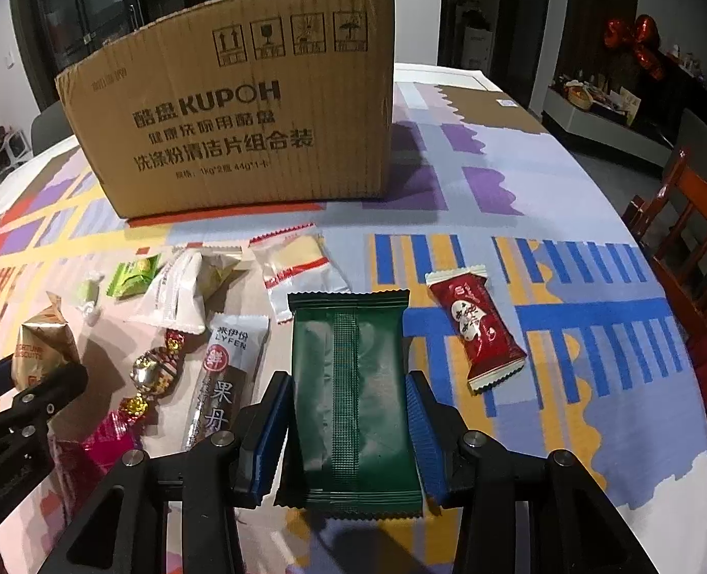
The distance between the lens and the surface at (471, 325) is 14.3 cm.
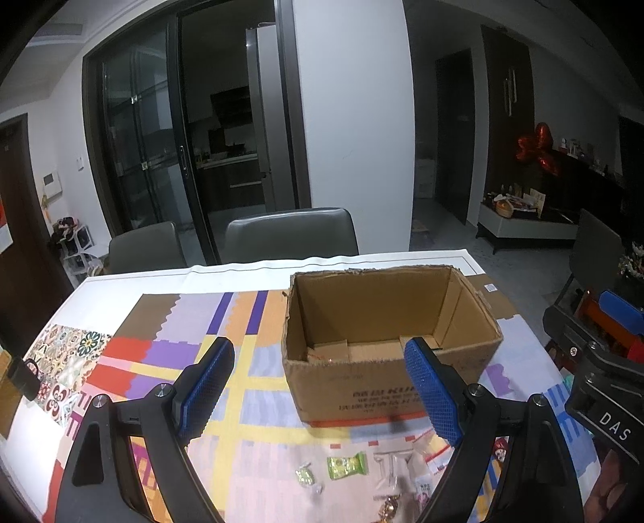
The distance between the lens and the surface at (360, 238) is 148.0 cm.
